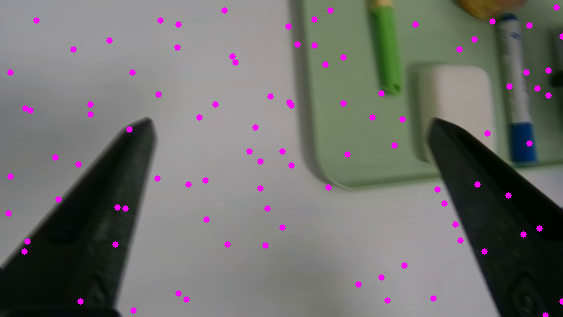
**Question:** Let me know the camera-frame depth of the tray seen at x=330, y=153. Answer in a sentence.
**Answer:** The camera is separated from the tray seen at x=330, y=153 by 12.1 in.

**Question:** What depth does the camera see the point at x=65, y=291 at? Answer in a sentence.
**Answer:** The camera sees the point at x=65, y=291 at a depth of 2.5 in.

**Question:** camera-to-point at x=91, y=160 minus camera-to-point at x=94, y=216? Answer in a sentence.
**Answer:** Along the optical axis, the point at x=91, y=160 is offset behind the point at x=94, y=216 by 6.8 in.

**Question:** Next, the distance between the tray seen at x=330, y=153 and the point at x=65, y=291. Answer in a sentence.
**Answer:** The 3D distance between the tray seen at x=330, y=153 and the point at x=65, y=291 comes to 10.1 in.

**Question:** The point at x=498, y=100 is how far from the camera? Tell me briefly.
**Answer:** The point at x=498, y=100 sits 14.5 in from the camera.

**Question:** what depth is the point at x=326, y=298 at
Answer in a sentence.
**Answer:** Measured from the camera, the point at x=326, y=298 is 12.1 in away.

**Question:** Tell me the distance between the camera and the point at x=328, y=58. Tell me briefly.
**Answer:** The depth of the point at x=328, y=58 is 12.2 in.

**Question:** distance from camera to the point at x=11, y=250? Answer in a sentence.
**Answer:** From the lens, the point at x=11, y=250 is about 9.2 in away.

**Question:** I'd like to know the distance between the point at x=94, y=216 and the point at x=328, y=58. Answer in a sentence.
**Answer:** Going straight from the point at x=94, y=216 to the point at x=328, y=58 covers 10.4 in.

